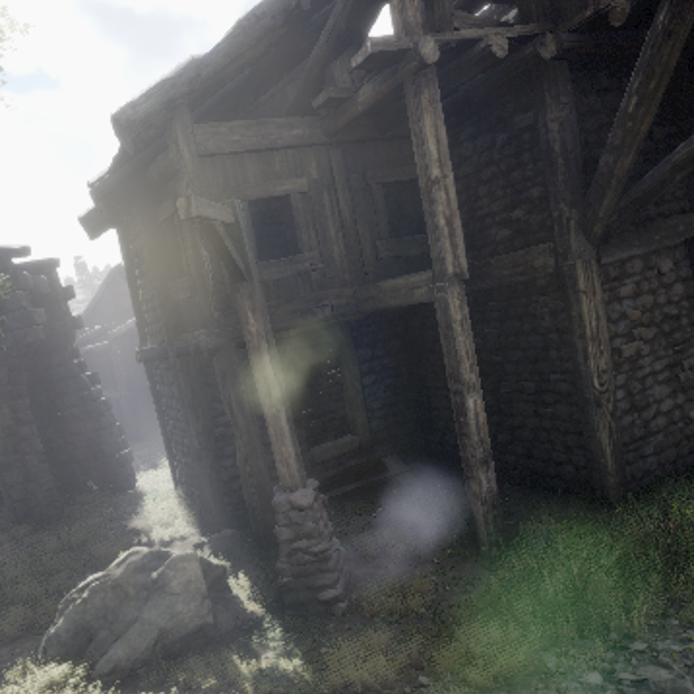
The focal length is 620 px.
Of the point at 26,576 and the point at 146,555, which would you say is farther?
the point at 26,576

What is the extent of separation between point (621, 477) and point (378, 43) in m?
6.92

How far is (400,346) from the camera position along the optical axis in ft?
44.4

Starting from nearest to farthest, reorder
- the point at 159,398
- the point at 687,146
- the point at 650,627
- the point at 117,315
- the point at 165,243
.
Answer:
the point at 650,627, the point at 687,146, the point at 165,243, the point at 159,398, the point at 117,315

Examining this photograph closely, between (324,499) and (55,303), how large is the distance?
1307 cm

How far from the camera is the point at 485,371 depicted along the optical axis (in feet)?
37.7

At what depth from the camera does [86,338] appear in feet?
96.0

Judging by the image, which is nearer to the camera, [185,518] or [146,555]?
[146,555]

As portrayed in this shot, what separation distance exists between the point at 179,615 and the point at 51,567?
200 inches

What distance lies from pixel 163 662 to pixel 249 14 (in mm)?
9036

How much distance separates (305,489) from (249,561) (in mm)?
2431

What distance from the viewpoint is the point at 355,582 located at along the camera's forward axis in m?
8.07

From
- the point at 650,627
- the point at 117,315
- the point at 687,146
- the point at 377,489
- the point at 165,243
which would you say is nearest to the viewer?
the point at 650,627

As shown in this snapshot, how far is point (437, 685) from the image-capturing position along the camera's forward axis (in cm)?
574

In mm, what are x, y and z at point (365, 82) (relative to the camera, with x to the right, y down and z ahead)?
(241, -3541, 9146)

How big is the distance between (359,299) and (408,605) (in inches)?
196

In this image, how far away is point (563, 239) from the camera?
939 centimetres

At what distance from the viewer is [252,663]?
647cm

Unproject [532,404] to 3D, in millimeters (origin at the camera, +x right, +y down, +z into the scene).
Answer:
(3157, 1035, 10626)

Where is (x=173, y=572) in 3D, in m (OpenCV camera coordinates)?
(-2.07, 2.70, 7.02)

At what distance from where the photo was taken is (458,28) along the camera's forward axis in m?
8.50

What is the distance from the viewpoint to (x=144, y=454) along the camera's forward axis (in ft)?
83.1

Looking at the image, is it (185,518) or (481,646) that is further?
(185,518)
